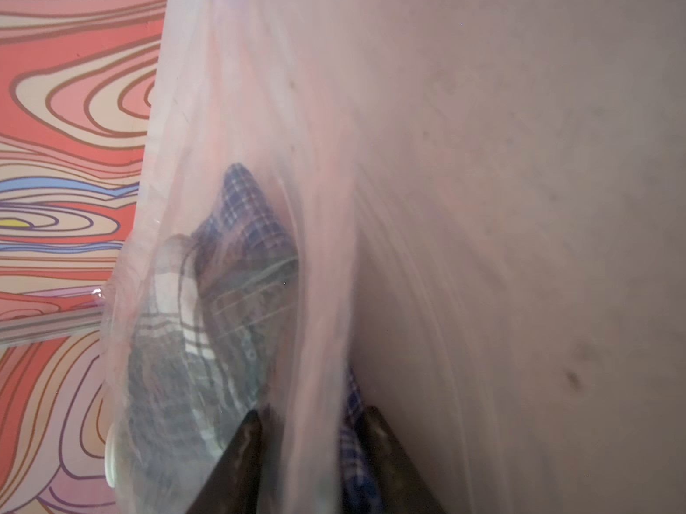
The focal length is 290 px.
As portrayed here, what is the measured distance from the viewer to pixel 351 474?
7.9 cm

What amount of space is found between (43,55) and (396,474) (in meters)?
0.378

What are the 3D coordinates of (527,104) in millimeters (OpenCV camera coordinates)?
(37, -29, 64)

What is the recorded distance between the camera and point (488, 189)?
0.070 meters

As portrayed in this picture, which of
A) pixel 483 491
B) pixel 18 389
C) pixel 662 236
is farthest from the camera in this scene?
pixel 18 389

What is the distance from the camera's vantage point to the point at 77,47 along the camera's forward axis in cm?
23.6

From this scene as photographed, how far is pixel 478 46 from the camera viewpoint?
69 millimetres

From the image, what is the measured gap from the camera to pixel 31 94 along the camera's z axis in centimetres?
24.6

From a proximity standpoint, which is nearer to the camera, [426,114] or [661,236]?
[661,236]

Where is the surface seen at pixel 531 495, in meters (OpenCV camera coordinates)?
(0.041, 0.048, 0.068)

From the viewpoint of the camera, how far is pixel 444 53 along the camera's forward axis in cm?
7.4

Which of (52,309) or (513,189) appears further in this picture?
(52,309)

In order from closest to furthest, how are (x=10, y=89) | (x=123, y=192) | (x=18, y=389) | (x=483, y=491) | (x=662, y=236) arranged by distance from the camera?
(x=662, y=236) → (x=483, y=491) → (x=10, y=89) → (x=123, y=192) → (x=18, y=389)

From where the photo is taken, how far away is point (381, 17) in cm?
8.5

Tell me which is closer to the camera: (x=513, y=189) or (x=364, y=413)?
(x=513, y=189)

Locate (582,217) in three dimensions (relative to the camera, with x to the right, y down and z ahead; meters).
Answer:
(0.044, -0.007, 0.059)

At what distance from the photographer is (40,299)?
0.469m

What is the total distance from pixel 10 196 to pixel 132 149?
0.490ft

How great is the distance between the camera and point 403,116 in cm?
8.3

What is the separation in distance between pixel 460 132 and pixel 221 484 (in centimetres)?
9.2

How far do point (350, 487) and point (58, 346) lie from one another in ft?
2.316

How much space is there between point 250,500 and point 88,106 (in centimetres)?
37.0

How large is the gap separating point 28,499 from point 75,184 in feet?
1.523
